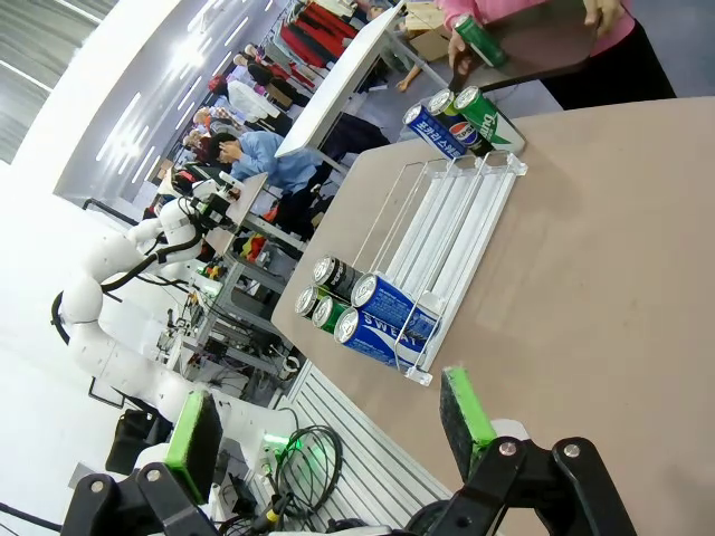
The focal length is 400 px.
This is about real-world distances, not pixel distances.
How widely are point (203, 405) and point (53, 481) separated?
4.207 m

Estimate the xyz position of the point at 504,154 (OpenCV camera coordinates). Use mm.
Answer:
(255, -213, 654)

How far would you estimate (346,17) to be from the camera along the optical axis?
346.0cm

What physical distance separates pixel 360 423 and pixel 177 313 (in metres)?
2.923

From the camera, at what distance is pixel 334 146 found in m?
3.019

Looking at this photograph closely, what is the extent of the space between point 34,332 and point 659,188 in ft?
14.079

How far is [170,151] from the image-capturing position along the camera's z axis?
528.3 centimetres

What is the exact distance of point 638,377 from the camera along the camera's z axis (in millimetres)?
331

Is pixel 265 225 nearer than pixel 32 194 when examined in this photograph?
Yes

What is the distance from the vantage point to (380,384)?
656mm

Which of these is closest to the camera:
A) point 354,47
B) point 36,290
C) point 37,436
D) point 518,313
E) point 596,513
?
point 596,513

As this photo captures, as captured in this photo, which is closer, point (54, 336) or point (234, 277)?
point (234, 277)

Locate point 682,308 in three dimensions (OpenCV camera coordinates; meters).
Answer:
(0.329, 0.032, 0.318)

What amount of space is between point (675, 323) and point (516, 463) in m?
0.362

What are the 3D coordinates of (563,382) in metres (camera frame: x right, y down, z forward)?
(0.228, 0.117, 0.402)

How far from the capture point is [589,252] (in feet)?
1.459

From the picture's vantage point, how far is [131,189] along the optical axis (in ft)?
16.417

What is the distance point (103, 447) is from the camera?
9.995 ft

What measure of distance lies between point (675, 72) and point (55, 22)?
5.142 meters

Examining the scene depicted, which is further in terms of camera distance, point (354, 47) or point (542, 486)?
point (354, 47)

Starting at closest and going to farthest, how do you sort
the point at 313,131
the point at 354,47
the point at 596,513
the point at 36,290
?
the point at 596,513
the point at 313,131
the point at 354,47
the point at 36,290

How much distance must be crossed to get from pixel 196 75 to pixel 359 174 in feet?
17.137

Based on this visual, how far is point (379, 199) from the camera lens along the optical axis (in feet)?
3.195
